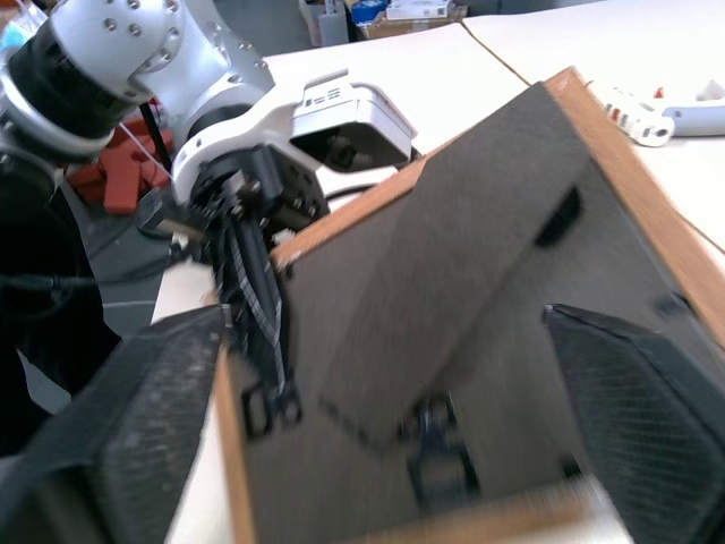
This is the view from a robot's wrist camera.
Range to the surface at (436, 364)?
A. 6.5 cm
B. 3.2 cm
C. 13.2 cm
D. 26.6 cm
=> C
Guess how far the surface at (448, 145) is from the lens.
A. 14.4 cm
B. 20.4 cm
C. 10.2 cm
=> A
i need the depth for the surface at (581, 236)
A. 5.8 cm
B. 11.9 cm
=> B
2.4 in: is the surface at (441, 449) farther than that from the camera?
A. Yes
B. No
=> A
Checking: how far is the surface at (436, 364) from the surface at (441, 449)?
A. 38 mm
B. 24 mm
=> B
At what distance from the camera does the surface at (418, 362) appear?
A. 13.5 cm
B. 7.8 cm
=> A
